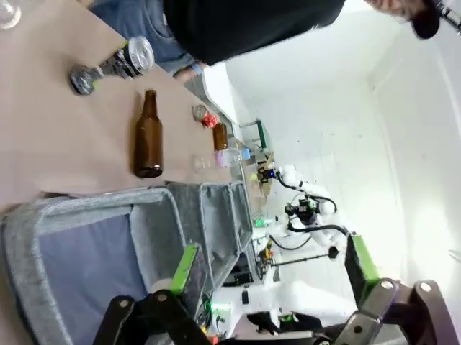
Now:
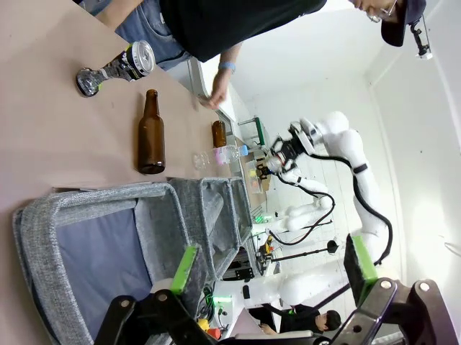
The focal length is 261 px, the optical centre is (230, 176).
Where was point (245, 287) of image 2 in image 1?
[245, 292]
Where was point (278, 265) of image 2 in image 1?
[277, 270]
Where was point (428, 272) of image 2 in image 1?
[430, 277]
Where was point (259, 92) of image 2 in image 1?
[261, 95]
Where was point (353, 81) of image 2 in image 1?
[356, 85]
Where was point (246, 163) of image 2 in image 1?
[247, 166]
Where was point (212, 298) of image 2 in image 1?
[210, 305]
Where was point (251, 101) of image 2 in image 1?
[252, 104]
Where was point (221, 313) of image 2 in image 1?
[219, 319]
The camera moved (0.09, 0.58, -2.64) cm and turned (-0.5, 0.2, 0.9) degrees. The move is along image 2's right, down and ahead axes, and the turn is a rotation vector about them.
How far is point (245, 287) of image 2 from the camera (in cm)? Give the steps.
Match in image 1: (245, 292)
Lens distortion: too large to triangulate
Depth by eye ≈ 97.3 cm
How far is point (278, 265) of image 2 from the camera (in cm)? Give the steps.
Match in image 1: (277, 270)
Lens distortion: too large to triangulate
Depth by eye ≈ 269.7 cm
